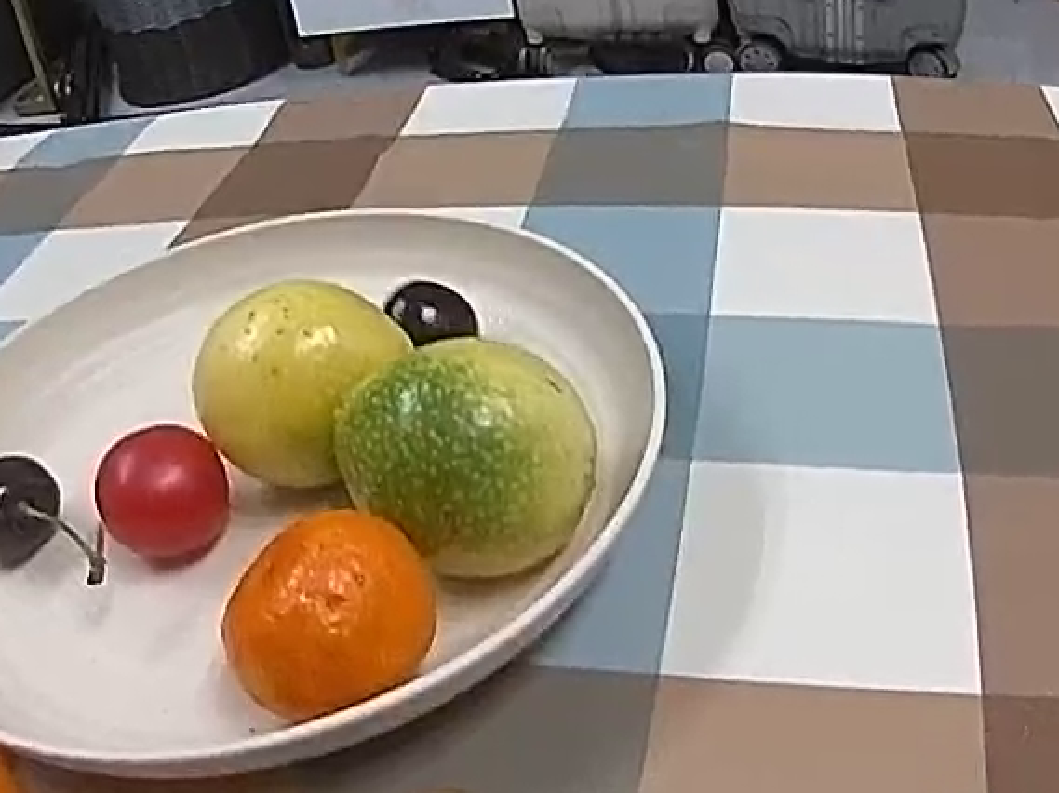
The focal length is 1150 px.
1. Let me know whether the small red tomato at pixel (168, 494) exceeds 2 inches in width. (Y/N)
N.
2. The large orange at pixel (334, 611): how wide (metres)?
0.043 metres.
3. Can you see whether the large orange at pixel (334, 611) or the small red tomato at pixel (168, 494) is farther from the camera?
The small red tomato.
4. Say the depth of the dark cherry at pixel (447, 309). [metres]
0.302 metres.
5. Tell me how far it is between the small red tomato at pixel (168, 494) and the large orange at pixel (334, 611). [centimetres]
7.2 centimetres.
